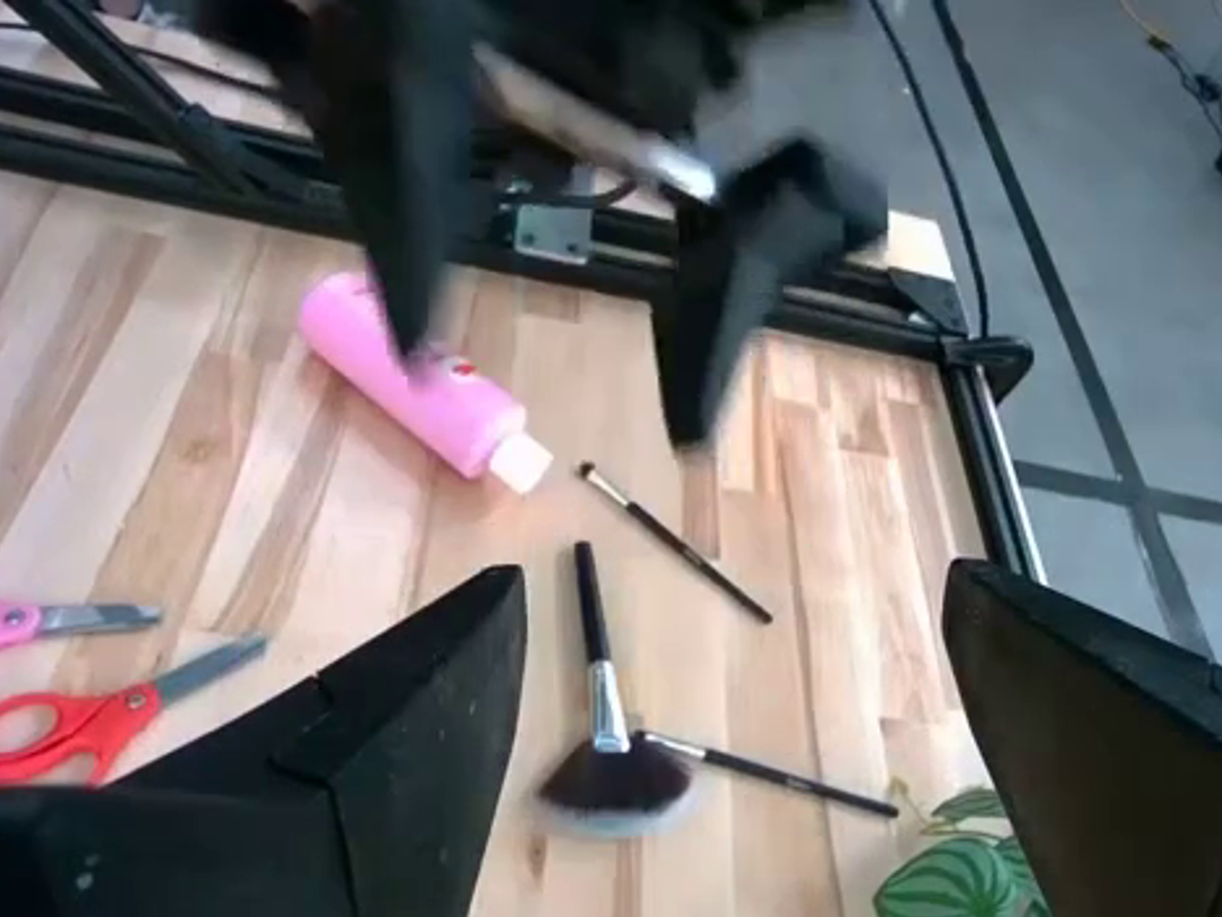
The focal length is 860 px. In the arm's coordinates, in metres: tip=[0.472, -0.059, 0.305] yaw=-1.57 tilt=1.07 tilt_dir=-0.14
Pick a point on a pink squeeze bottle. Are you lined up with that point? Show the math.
Pink squeeze bottle: pixel (437, 395)
Spot straight below the gripper: below the picture
Offset right in the picture ≈ -0.079 m
Offset up in the picture ≈ 0.264 m
Picture right, in the arm's axes = (cos(yaw), sin(yaw)) = (cos(-1.57), sin(-1.57)) = (0.001, -1.000)
Picture up, in the arm's axes = (-sin(yaw), cos(yaw)) = (1.000, 0.001)
Move = offset right × picture right + offset up × picture up = -0.079 × (0.001, -1.000) + 0.264 × (1.000, 0.001) = (0.264, 0.079) m
New position = tip + move = (0.472, -0.059) + (0.264, 0.079) = (0.736, 0.020) m
Length of the move = √(0.264² + 0.079²) = 0.276 m
Lined up (within 0.02 m)? 0.276 ≥ 0.02, so no
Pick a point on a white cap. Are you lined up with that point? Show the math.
White cap: pixel (518, 461)
Spot straight below the gripper: below the picture
Offset right in the picture ≈ -0.032 m
Offset up in the picture ≈ 0.237 m
Picture right, in the arm's axes = (cos(yaw), sin(yaw)) = (cos(-1.57), sin(-1.57)) = (0.001, -1.000)
Picture up, in the arm's axes = (-sin(yaw), cos(yaw)) = (1.000, 0.001)
Move = offset right × picture right + offset up × picture up = -0.032 × (0.001, -1.000) + 0.237 × (1.000, 0.001) = (0.237, 0.032) m
New position = tip + move = (0.472, -0.059) + (0.237, 0.032) = (0.709, -0.027) m
Length of the move = √(0.237² + 0.032²) = 0.239 m
Lined up (within 0.02 m)? 0.239 ≥ 0.02, so no
